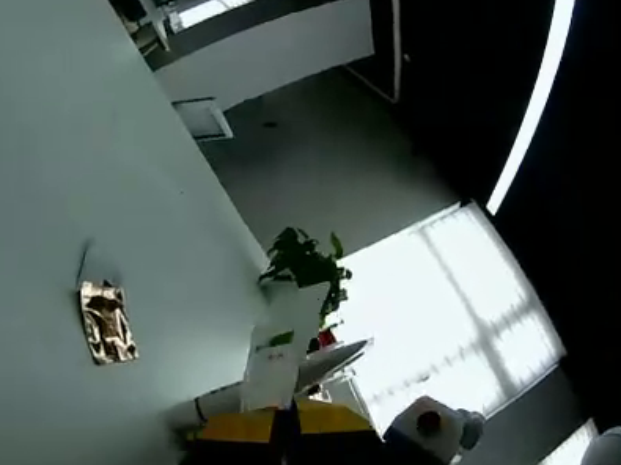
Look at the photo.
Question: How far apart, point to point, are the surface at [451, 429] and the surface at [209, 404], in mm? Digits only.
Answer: 216

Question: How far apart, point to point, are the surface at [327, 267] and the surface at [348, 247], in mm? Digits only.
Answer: 1718

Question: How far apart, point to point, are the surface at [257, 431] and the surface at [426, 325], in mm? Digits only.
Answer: 2708

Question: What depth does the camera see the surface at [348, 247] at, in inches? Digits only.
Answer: 112.8

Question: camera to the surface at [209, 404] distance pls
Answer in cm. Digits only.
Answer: 23.6

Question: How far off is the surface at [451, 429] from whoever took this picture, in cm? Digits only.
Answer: 24.3

